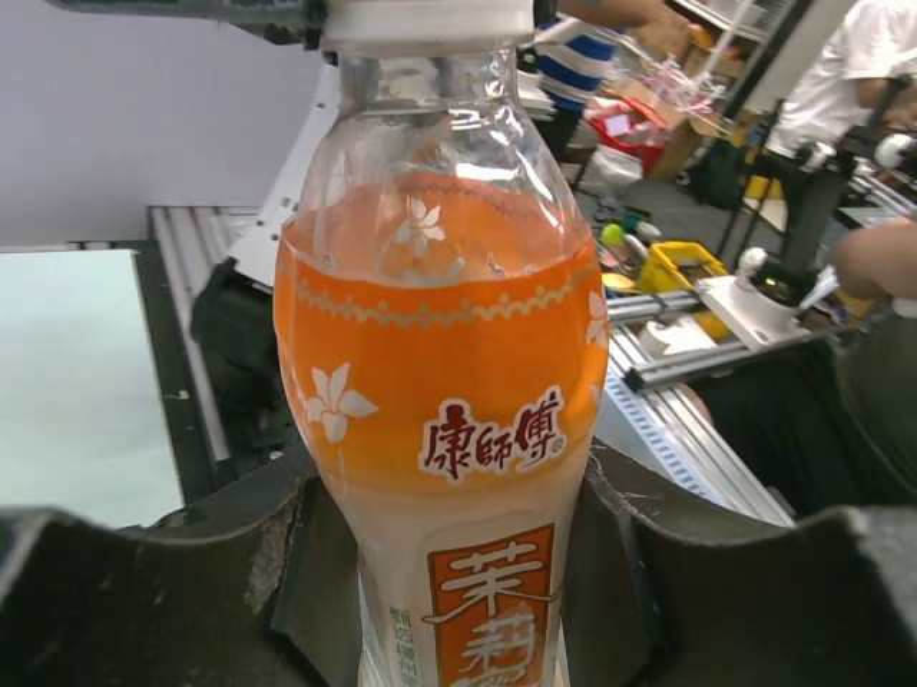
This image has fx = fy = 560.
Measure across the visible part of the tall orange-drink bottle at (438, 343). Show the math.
True size ≈ 5.6 cm
Opposite edges: (280, 343), (608, 343)
Size in pixels = 608 − 280 = 328 px
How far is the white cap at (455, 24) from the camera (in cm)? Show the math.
True size ≈ 3.1 cm
Opposite edges: (325, 24), (533, 24)
Size in pixels = 533 − 325 = 208 px
Distance = focal length × true size ÷ size in pixels = 560 × 3.1 ÷ 208 = 8.3 cm
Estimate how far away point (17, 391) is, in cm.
47.6
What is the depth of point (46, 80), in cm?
54.8
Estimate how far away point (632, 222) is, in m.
2.722
